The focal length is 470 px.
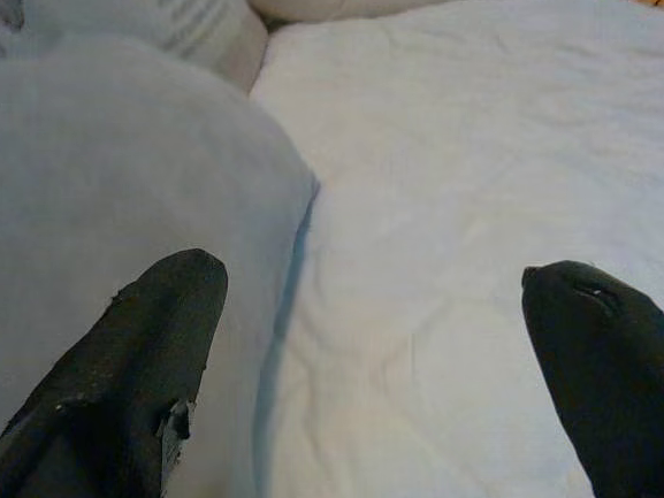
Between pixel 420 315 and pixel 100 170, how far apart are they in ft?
0.735

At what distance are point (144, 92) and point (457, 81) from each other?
0.496m

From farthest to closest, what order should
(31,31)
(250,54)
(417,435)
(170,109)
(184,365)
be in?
(250,54) > (31,31) > (170,109) > (417,435) > (184,365)

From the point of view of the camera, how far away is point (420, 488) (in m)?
0.250

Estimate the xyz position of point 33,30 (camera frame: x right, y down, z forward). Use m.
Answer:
(-0.249, -0.183, 0.391)

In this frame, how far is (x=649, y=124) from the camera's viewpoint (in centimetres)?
50.3

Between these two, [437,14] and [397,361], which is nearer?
[397,361]

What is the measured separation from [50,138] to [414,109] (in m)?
0.476

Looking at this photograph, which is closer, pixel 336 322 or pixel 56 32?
pixel 336 322

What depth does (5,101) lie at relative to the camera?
0.239 metres

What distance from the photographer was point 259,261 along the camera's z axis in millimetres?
303

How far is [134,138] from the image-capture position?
0.864ft

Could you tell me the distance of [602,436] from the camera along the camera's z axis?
2.94 inches

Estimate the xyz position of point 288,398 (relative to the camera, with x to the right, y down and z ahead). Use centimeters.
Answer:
(-2.8, 9.5, 30.0)

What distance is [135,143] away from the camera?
0.261 metres

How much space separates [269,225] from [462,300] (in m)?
0.149

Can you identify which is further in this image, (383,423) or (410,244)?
(410,244)

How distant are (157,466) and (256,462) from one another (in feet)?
0.724

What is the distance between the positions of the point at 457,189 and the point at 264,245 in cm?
22.7

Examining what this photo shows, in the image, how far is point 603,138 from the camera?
0.495 m

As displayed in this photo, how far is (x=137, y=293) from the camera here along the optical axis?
0.264ft

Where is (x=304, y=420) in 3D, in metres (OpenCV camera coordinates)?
(-0.017, 0.104, 0.288)

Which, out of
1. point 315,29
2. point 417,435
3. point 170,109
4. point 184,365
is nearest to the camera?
point 184,365
